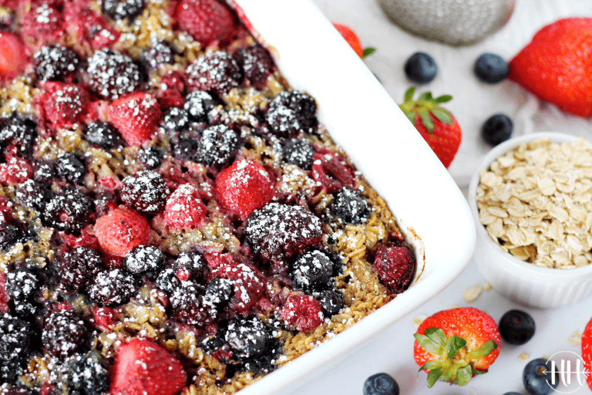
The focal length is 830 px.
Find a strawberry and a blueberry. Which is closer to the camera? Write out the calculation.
Strawberry: at (457, 344), depth ~ 29.0 cm
Blueberry: at (517, 327), depth ~ 32.0 cm
Depths: 29.0 < 32.0
Closer: strawberry
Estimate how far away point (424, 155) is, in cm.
28.0
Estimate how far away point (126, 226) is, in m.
0.279
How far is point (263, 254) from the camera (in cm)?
28.2
